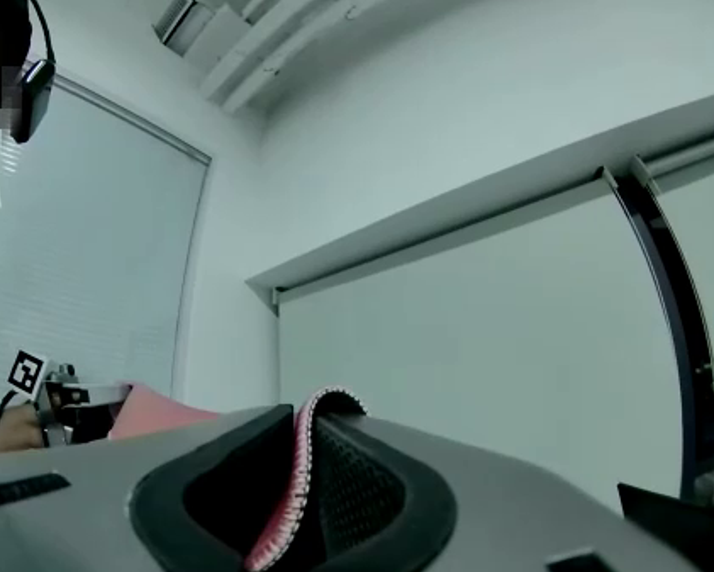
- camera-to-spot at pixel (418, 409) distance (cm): 71.6
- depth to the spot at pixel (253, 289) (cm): 108.3
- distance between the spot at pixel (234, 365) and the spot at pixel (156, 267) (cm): 47.8
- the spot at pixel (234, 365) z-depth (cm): 89.7
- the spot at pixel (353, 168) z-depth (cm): 90.6
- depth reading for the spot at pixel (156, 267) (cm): 72.4
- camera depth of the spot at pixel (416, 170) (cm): 76.0
